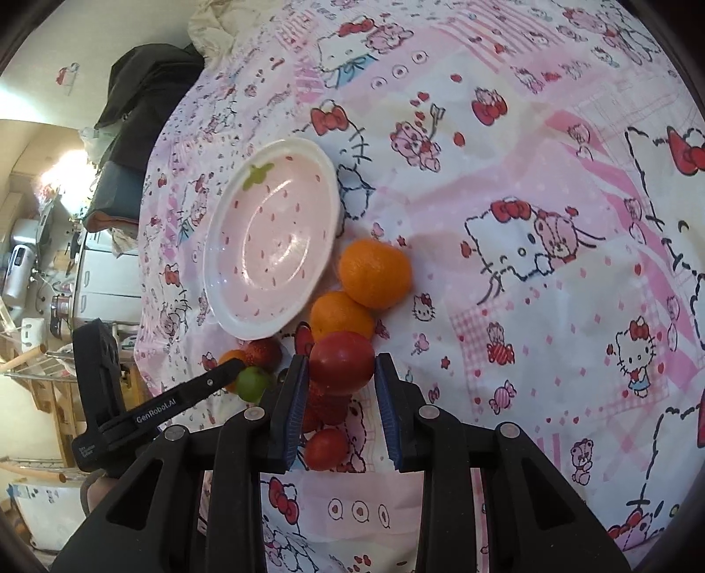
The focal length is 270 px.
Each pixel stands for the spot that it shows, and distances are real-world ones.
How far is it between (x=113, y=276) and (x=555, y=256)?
2907 millimetres

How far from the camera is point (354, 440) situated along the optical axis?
170 millimetres

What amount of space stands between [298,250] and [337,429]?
0.153m

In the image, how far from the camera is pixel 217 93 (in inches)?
16.88

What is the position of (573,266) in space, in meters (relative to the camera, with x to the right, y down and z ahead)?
(0.112, -0.013, 0.095)

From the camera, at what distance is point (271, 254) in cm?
26.2

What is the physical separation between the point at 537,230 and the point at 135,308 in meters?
2.818

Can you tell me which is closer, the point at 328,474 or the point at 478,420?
the point at 478,420

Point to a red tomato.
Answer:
[341, 362]

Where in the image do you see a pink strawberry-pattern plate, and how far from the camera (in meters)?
[220, 300], 0.276 meters

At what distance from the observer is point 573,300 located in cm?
9.5

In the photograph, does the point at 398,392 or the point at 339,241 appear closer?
the point at 398,392

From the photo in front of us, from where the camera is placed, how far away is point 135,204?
1.594 feet

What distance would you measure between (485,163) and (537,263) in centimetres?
7.0

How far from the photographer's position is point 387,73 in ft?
0.567

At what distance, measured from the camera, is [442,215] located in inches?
5.92

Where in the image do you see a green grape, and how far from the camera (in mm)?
(252, 382), 204 mm

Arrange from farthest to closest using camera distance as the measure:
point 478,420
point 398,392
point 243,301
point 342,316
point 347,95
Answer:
point 243,301 → point 347,95 → point 342,316 → point 478,420 → point 398,392

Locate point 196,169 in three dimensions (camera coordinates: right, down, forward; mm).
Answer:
(-253, -216, 390)

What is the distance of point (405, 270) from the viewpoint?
15.1 centimetres
